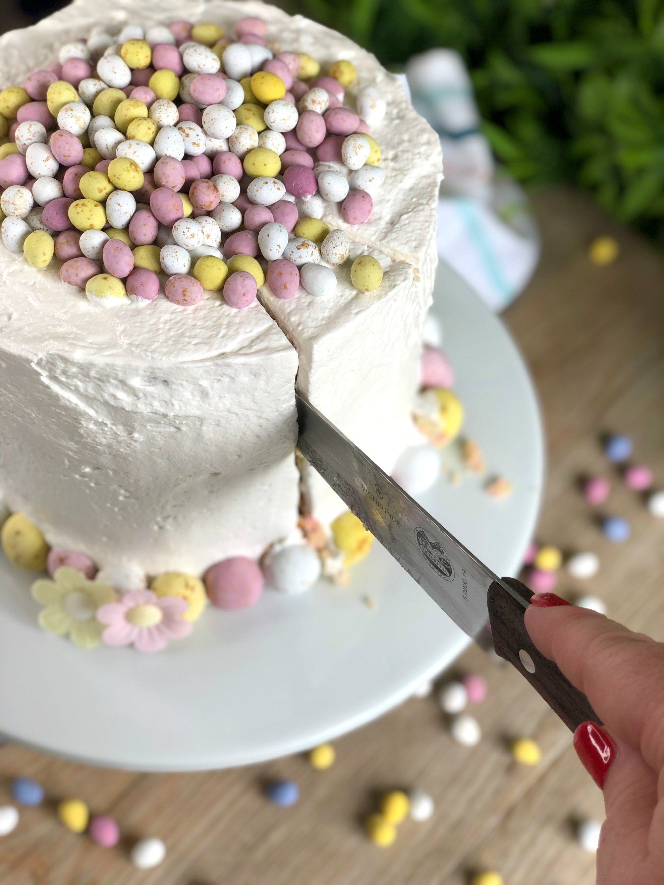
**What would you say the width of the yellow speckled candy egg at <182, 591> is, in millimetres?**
Edge to edge, the yellow speckled candy egg at <182, 591> spans 25mm.

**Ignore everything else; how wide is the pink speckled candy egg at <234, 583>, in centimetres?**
The physical width of the pink speckled candy egg at <234, 583> comes out to 2cm.

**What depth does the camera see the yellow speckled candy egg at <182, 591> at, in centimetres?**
The camera is separated from the yellow speckled candy egg at <182, 591> by 58cm.

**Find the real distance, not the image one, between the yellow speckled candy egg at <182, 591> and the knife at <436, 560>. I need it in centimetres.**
The actual distance between the yellow speckled candy egg at <182, 591> and the knife at <436, 560> is close to 14cm.

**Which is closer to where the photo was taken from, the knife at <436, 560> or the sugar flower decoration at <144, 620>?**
Comparing the knife at <436, 560> with the sugar flower decoration at <144, 620>, the nearer to the camera is the knife.

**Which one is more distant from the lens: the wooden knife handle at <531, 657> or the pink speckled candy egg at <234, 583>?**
Between the wooden knife handle at <531, 657> and the pink speckled candy egg at <234, 583>, the more distant from the lens is the pink speckled candy egg.

